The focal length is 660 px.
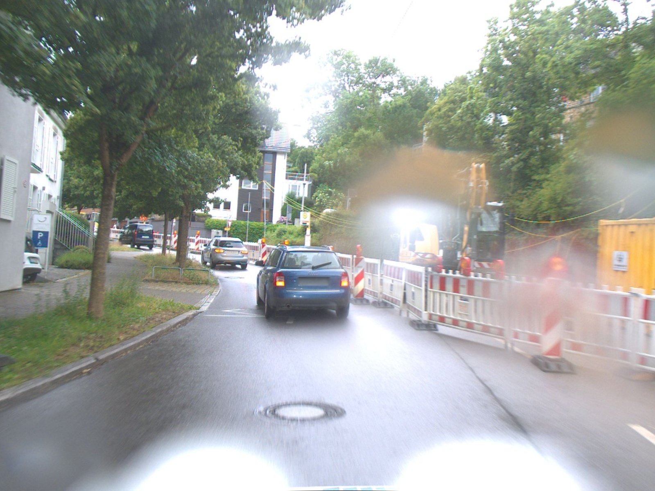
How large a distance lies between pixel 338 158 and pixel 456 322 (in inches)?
2576

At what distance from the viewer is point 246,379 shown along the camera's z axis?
7.51 m

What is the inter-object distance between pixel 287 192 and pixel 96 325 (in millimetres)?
66354

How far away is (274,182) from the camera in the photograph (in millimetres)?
73578

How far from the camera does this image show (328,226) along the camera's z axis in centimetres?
4870

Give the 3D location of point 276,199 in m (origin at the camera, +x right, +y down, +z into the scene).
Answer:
(-5.67, -4.90, 73.56)

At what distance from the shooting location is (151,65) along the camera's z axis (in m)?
8.87

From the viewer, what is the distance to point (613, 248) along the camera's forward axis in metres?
14.9

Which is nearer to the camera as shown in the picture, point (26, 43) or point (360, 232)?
point (26, 43)

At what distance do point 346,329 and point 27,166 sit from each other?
8.42 meters

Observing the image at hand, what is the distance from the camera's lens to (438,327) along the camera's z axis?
12.2 meters

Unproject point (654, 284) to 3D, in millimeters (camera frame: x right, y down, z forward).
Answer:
(6573, 750, 13160)

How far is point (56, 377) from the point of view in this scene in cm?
708

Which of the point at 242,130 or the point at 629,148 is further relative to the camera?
the point at 242,130

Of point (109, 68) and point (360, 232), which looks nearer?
point (109, 68)

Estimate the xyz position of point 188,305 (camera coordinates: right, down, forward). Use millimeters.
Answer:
(-3095, 1268, 14810)

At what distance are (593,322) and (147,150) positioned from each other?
10286mm

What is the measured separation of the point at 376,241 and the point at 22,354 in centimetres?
3506

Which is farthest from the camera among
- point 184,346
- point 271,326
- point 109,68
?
point 271,326

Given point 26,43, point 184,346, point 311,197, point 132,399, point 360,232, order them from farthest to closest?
1. point 311,197
2. point 360,232
3. point 184,346
4. point 132,399
5. point 26,43

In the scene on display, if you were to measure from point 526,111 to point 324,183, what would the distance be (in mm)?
51000

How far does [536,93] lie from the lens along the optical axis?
2697 cm

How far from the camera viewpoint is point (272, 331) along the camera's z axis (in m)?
11.6
